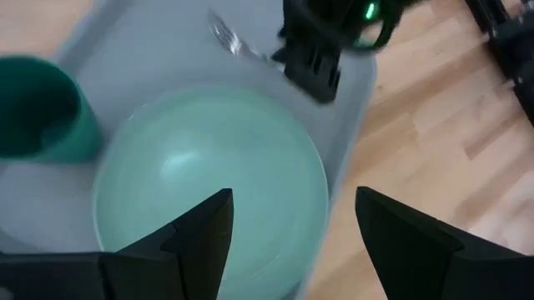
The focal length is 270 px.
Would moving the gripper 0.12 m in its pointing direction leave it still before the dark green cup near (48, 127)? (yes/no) yes
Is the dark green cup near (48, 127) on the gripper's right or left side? left
